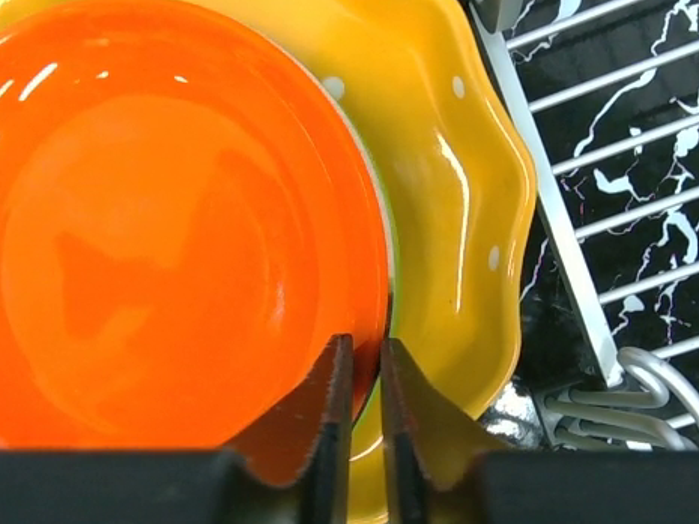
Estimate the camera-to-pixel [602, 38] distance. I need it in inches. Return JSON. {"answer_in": 9.6}
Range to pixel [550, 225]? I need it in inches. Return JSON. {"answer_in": 7.0}
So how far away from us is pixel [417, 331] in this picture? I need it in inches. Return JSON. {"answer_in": 6.7}
